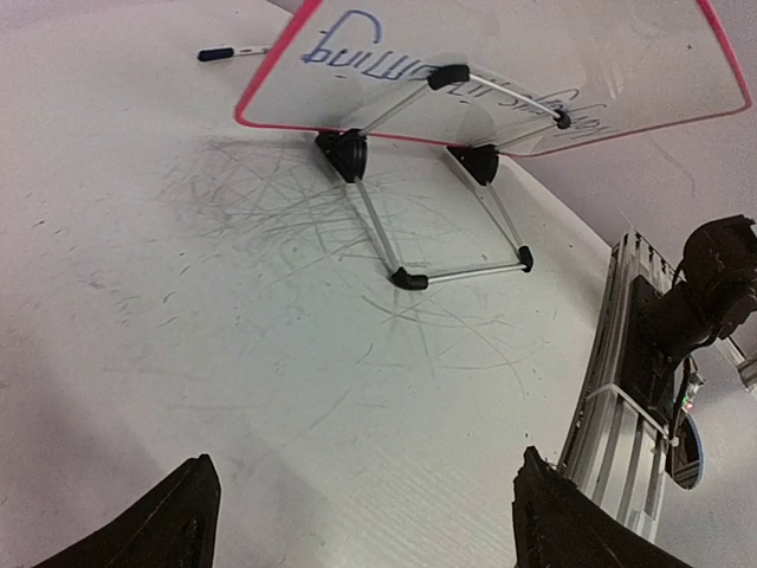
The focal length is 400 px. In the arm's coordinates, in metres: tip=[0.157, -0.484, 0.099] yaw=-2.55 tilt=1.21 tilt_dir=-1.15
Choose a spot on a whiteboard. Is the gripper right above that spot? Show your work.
Whiteboard: at (509, 47)
Where the gripper would land: (286, 518)
Error right in the image ≈ 0.054 m
Error up in the image ≈ 0.201 m
Image right, in the arm's axes = (cos(yaw), sin(yaw)) = (cos(-2.55), sin(-2.55)) = (-0.830, -0.558)
Image up, in the arm's axes = (-sin(yaw), cos(yaw)) = (0.558, -0.830)
Move = error right × image right + error up × image up = 0.054 × (-0.830, -0.558) + 0.201 × (0.558, -0.830) = (0.067, -0.197) m
Goal = tip + move = (0.157, -0.484) + (0.067, -0.197) = (0.224, -0.681) m
Distance to move = √(0.067² + (-0.197)²) = 0.208 m
Lined up (within 0.02 m)? 0.208 ≥ 0.02, so no
